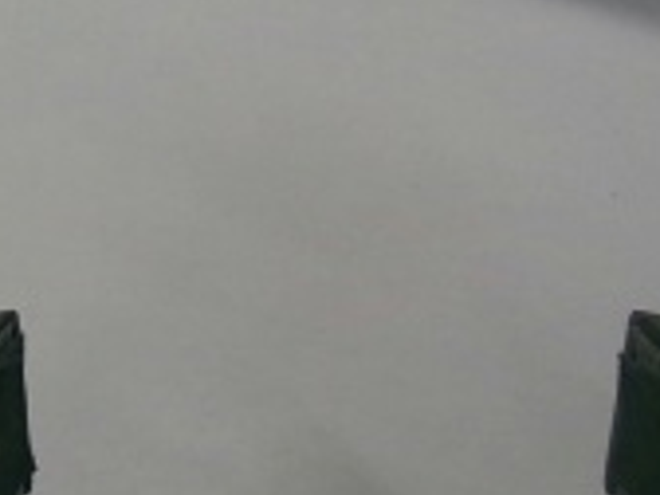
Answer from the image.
(1) Let me know the depth of the spot at 540,123.
a. 12.5 cm
b. 29.5 cm
c. 8.2 cm
d. 19.2 cm
Solution: d
(2) Which is more close to camera, the spot at 426,406 or the spot at 430,206?
a. the spot at 430,206
b. the spot at 426,406
Solution: b
(3) What's the distance to the spot at 147,233 from the camera position?
a. 8.7 cm
b. 17.1 cm
c. 4.4 cm
d. 33.7 cm
Solution: b
(4) Depth of the spot at 284,49 from the viewer?
a. 4.3 cm
b. 2.0 cm
c. 9.4 cm
d. 20.6 cm
Solution: d
(5) What distance separates the spot at 284,49 from the spot at 430,206?
a. 2.8 cm
b. 11.7 cm
c. 1.3 cm
d. 5.7 cm
Solution: d
(6) depth check: the spot at 190,33 vs the spot at 288,335, which is farther
a. the spot at 288,335
b. the spot at 190,33
Solution: b
